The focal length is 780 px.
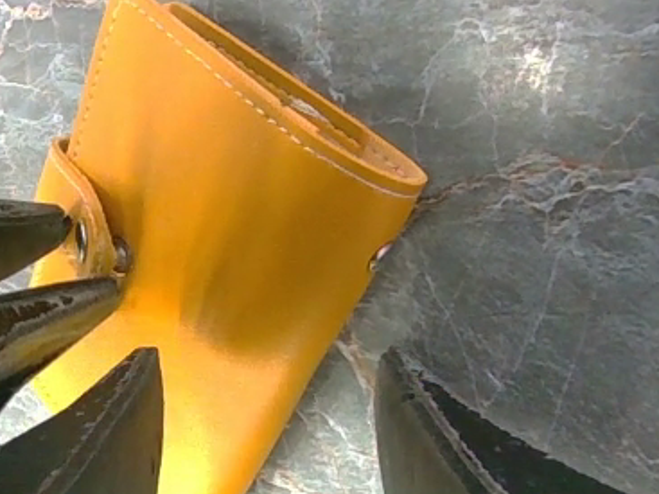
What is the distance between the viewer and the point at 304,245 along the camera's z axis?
0.139 metres

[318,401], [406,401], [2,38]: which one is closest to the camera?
[406,401]

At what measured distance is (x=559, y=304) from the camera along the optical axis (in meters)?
0.134

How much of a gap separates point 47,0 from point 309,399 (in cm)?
12.0

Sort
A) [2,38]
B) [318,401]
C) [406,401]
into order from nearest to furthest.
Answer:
[406,401] → [318,401] → [2,38]

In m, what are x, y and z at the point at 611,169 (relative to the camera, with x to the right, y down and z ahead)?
(0.044, -0.012, 0.127)

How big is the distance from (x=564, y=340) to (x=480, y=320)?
1.5 cm

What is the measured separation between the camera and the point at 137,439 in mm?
113

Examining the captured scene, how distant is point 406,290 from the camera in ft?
0.491

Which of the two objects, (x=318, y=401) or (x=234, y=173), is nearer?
(x=234, y=173)

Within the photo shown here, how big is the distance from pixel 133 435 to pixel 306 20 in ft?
0.285

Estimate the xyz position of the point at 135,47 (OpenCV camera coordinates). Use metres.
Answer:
(-0.039, -0.039, 0.153)

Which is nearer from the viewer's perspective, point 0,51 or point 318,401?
point 318,401

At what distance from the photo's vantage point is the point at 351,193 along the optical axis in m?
0.133

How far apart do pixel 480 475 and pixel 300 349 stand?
0.066 metres

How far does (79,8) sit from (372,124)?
3.45 inches

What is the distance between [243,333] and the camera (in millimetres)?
150

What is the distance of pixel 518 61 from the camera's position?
0.132 metres

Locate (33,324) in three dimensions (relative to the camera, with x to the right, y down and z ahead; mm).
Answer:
(-53, 14, 134)

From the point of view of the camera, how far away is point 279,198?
0.452 ft

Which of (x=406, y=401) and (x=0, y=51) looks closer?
(x=406, y=401)

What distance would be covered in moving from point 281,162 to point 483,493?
0.237 feet

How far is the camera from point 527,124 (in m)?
0.133
